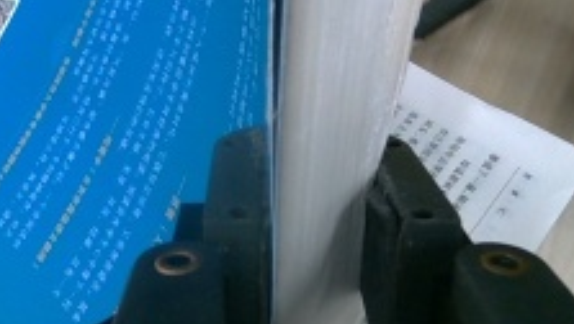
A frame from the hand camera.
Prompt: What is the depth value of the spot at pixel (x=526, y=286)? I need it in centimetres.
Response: Approx. 7.0 centimetres.

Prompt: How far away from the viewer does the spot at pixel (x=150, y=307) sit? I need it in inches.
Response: Approx. 2.5 inches.

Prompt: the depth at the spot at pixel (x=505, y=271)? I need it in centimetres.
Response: Approx. 7.4 centimetres.

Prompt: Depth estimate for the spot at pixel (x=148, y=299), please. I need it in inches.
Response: Approx. 2.5 inches.

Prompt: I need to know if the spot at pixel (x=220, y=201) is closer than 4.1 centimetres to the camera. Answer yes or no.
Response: No.

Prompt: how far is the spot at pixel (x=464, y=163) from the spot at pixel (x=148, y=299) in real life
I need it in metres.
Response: Approx. 0.204 metres.

